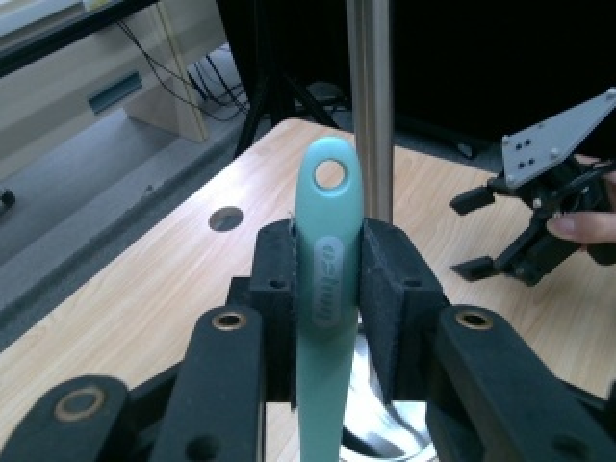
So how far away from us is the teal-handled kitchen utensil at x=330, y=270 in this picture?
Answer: It's 4.3 inches away.
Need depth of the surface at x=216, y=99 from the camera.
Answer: Approximately 80.4 inches.
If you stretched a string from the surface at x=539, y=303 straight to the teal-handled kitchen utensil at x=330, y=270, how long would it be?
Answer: About 15.6 inches, straight-line.
